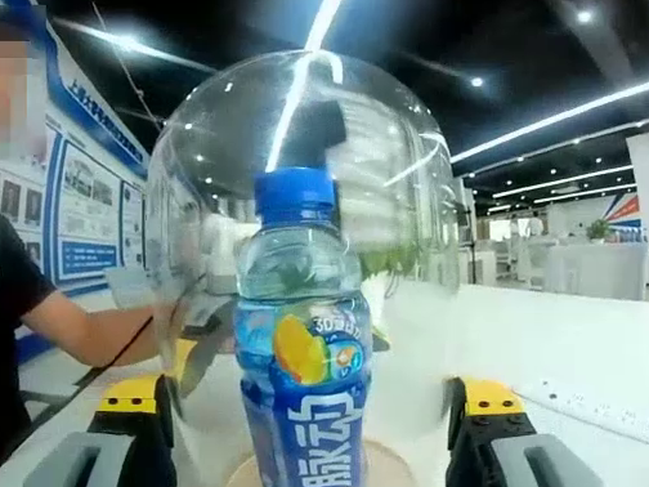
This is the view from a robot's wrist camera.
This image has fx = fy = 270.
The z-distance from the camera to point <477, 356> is 0.4 m.
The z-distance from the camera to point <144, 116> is 2.7 m.
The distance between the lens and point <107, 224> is 2.1 m.
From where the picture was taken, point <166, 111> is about 2.8 m away.
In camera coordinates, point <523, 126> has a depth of 2.9 m.
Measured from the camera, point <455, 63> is 2.2 m away.
